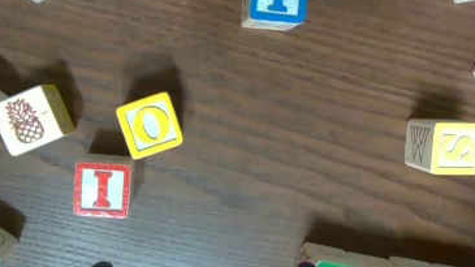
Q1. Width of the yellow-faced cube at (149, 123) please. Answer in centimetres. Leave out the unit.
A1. 3

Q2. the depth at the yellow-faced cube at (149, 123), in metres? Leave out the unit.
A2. 0.23

